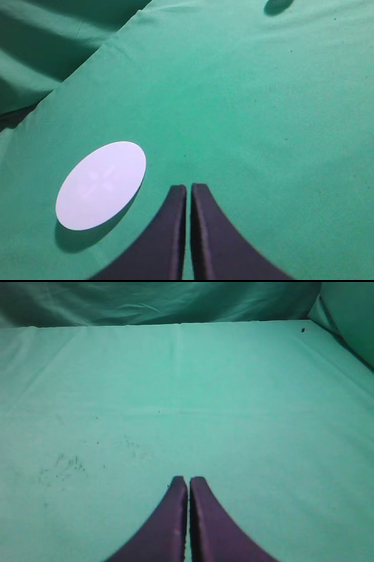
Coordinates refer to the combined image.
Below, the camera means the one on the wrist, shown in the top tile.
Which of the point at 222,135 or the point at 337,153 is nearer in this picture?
the point at 337,153

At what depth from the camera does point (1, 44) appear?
0.623 metres

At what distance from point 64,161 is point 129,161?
14.7cm

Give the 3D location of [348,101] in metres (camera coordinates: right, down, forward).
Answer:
(0.129, -0.031, 0.244)

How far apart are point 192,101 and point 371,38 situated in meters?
0.189

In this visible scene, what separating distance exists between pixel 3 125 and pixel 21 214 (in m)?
0.343

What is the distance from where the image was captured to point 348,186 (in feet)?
0.675

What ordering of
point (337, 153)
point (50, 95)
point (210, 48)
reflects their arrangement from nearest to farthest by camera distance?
point (337, 153) → point (210, 48) → point (50, 95)

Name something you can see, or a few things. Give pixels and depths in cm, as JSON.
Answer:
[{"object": "plate", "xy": [100, 183], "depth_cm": 35.1}]

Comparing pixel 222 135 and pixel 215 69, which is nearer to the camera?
pixel 222 135

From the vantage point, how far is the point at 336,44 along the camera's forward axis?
0.288m

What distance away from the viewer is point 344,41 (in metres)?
0.284

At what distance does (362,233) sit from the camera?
0.186 metres

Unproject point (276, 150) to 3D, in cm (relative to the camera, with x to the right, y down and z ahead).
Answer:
(7.5, 0.9, 25.4)

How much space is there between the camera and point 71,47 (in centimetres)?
67.7

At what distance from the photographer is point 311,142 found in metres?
0.240

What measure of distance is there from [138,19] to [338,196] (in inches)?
22.44

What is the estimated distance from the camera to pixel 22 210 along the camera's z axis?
0.425m
